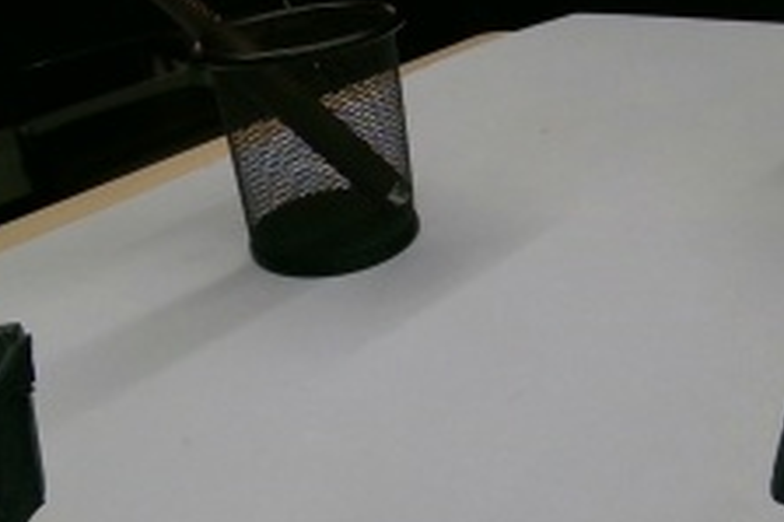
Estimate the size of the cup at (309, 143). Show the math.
True span ≈ 12.4 cm
Edge pixels: (298, 9), (321, 275)
Span in the image = √((321 - 298)² + (275 - 9)²) = 267 px
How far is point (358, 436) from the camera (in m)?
0.25
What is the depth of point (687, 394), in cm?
24.7
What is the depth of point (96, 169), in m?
1.20
